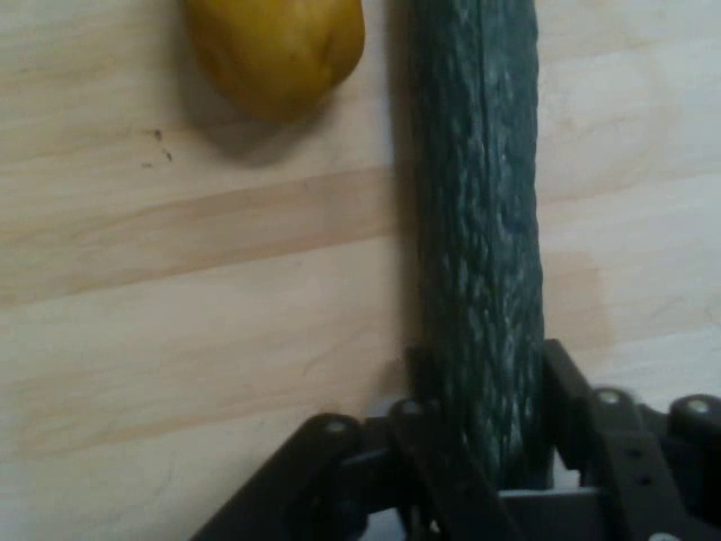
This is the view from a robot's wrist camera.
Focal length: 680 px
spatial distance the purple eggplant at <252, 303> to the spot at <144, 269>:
Not in frame.
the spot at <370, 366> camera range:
209 mm.
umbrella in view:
False.
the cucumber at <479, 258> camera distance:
171 mm.
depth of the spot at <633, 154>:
220 mm.
